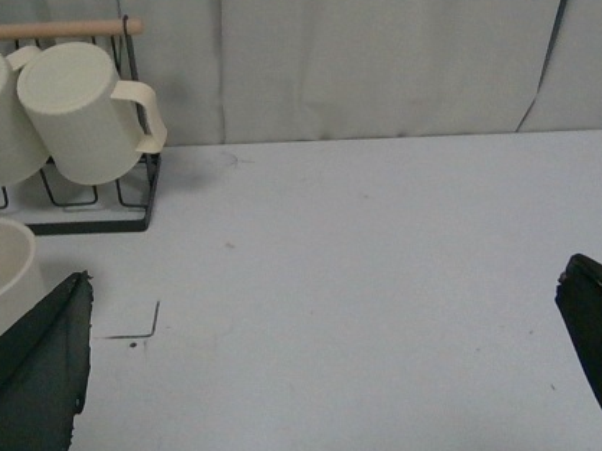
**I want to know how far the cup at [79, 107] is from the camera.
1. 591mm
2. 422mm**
2

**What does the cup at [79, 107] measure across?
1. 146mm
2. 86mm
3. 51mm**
2

